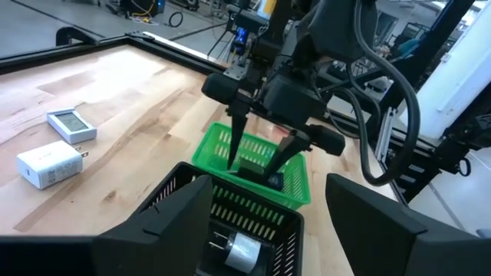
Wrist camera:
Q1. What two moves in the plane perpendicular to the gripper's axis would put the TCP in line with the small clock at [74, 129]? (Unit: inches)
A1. 9.5 inches left and 1.6 inches down

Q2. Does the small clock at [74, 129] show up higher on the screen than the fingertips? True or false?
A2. True

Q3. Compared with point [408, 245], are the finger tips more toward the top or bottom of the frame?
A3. Top

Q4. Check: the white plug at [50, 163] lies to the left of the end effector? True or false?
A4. True

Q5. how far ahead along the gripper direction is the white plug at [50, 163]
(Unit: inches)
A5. 5.2 inches

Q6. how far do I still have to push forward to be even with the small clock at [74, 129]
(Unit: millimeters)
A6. 213 millimeters

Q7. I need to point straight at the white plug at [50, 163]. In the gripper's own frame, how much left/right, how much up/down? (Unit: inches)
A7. 8.4 inches left and 2.1 inches down

